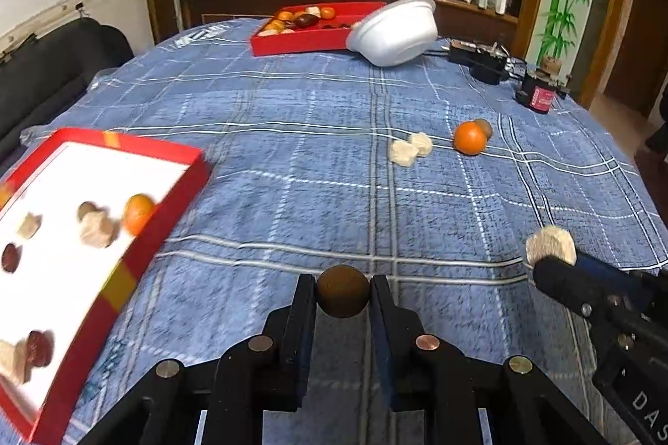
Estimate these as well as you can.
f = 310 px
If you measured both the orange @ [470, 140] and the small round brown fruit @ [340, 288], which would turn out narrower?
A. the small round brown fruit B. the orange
A
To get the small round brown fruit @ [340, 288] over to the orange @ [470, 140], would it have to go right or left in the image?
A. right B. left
A
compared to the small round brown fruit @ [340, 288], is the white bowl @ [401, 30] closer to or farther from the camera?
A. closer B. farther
B
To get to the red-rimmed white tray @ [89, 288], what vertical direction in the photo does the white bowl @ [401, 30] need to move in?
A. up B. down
B
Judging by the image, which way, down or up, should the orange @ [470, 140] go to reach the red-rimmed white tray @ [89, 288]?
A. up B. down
B
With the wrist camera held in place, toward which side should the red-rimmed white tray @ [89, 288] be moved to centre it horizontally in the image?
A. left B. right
B
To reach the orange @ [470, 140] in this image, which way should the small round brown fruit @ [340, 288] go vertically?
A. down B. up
B
